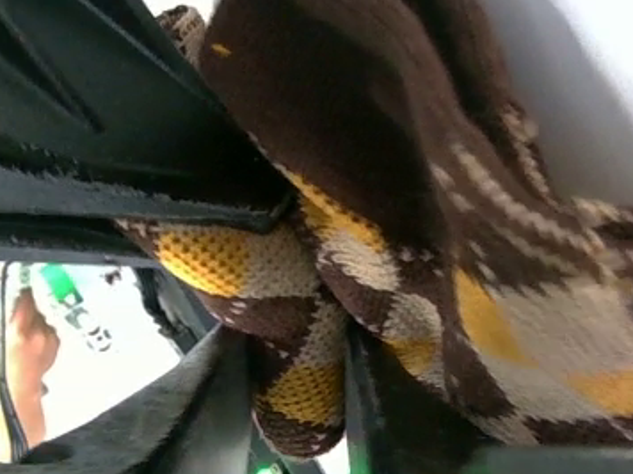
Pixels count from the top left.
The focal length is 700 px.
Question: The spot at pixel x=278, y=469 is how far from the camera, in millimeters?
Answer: 280

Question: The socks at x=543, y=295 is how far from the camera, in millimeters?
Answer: 67

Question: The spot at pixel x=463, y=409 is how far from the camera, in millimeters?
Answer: 95

